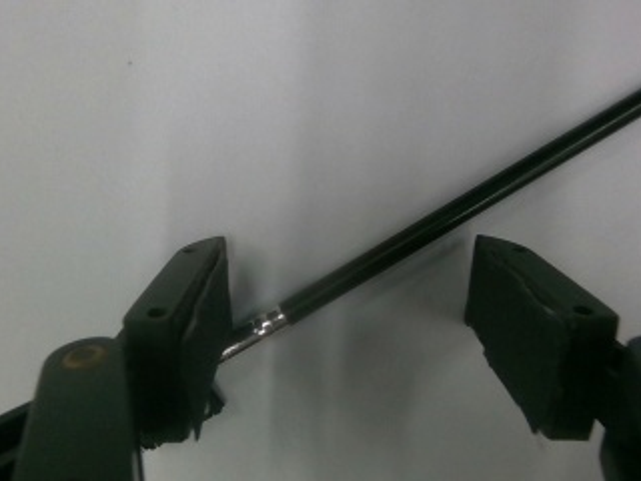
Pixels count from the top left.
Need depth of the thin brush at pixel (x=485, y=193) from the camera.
10.3 centimeters
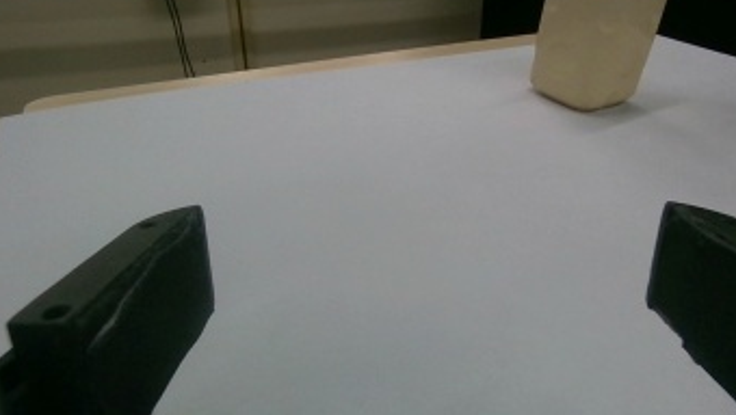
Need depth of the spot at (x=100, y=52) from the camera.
130.9 centimeters
